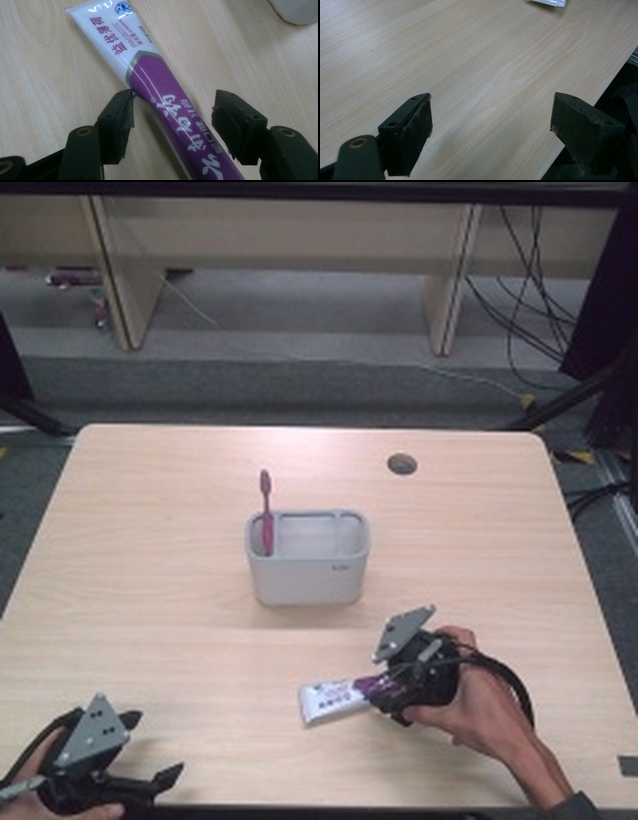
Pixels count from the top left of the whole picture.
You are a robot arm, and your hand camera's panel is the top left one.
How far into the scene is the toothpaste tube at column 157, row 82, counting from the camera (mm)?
~96 mm
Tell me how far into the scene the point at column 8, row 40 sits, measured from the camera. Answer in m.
~0.123 m
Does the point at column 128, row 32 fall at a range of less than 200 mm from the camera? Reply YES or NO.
YES
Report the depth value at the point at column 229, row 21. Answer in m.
~0.140 m
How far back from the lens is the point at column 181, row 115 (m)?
~0.092 m
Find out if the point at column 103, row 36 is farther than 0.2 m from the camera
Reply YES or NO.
NO
